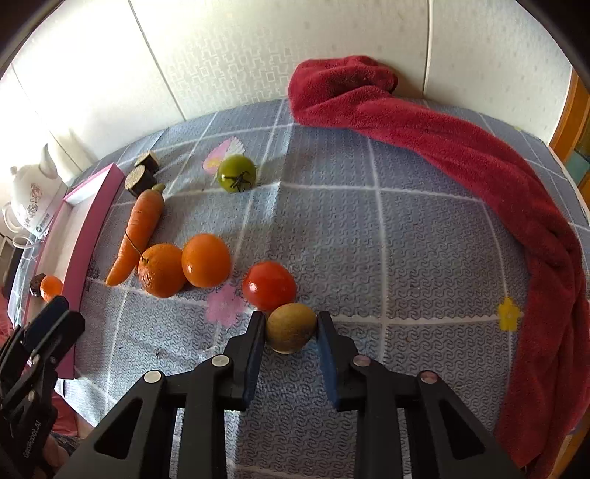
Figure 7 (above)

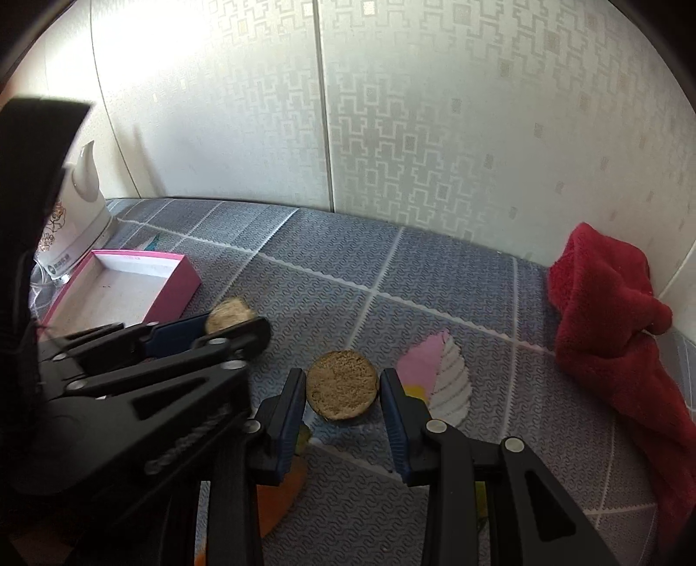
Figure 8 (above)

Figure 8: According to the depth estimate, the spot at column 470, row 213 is 20 cm from the camera.
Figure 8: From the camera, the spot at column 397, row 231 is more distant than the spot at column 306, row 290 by 3 cm.
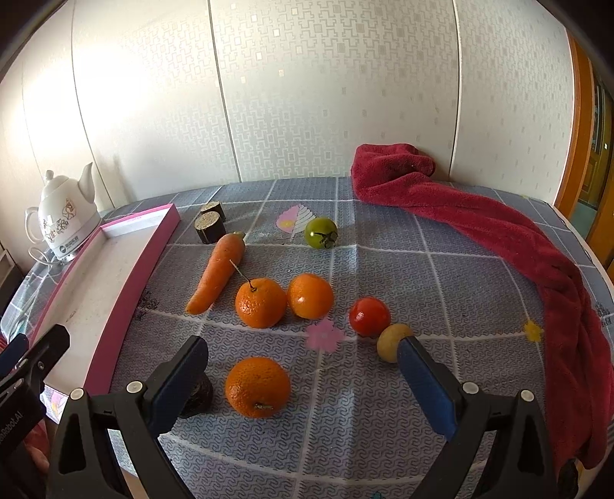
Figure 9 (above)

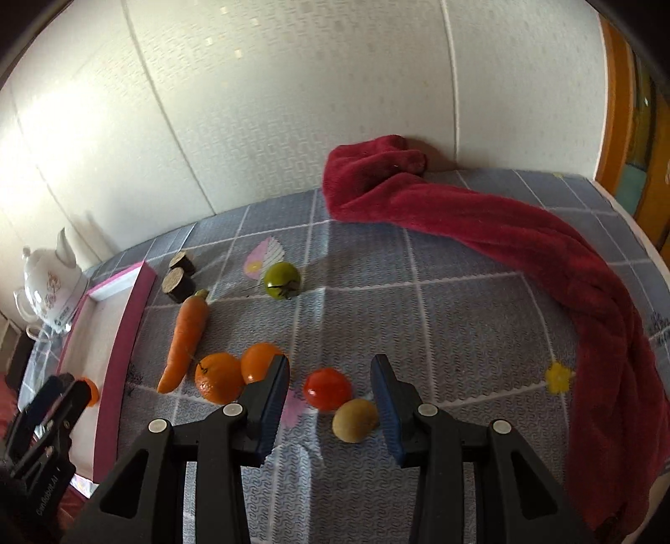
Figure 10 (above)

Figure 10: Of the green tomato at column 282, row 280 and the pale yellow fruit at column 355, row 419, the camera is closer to the pale yellow fruit.
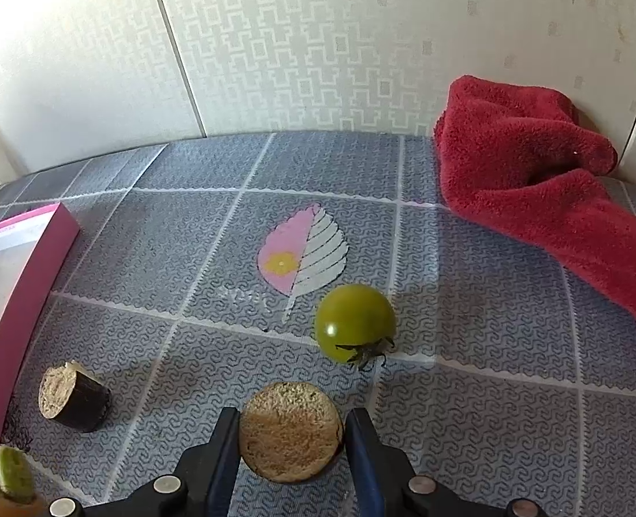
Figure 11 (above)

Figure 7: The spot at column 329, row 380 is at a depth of 8 cm.
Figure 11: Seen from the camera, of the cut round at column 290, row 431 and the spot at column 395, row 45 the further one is the spot at column 395, row 45.
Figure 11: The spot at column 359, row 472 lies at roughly 8 cm from the camera.
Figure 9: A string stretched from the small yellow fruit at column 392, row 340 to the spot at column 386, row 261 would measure 10 cm.
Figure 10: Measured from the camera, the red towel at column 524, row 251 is 17 cm away.
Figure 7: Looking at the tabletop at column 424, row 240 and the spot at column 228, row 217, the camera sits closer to the tabletop at column 424, row 240.
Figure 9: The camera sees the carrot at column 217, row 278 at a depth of 20 cm.
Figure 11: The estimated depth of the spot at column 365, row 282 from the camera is 18 cm.
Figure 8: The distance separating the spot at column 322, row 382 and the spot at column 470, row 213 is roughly 18 cm.
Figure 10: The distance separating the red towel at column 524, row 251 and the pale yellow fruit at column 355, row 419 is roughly 19 cm.
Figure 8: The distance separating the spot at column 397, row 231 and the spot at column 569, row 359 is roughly 17 cm.
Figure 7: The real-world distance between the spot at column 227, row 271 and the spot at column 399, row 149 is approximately 19 cm.
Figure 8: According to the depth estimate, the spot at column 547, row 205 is 16 cm from the camera.
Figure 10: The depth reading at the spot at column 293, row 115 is 27 cm.
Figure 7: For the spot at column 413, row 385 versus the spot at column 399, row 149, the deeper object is the spot at column 399, row 149.
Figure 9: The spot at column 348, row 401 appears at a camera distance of 13 cm.
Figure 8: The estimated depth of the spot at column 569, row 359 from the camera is 12 cm.
